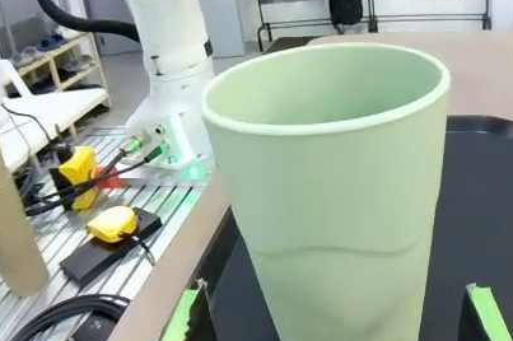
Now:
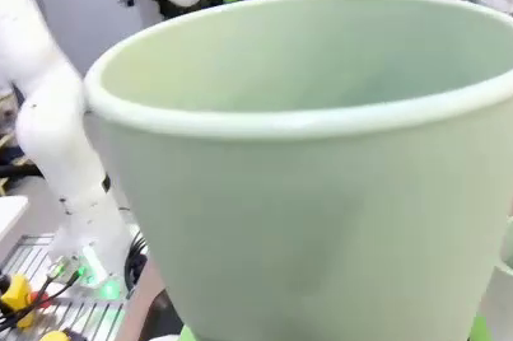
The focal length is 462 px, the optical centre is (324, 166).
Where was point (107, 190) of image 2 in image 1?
[208, 55]
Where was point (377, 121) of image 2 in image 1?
moved
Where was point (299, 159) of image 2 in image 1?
moved
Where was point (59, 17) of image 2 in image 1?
out of view
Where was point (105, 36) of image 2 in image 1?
out of view
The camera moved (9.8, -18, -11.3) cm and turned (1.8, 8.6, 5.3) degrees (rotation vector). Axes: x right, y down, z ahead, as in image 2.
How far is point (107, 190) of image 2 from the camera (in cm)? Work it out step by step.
In image 1: (208, 55)
Lens distortion: too large to triangulate
Depth ≈ 80.8 cm
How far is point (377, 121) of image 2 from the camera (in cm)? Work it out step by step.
In image 1: it moved, so can't triangulate
Depth ≈ 5.0 cm
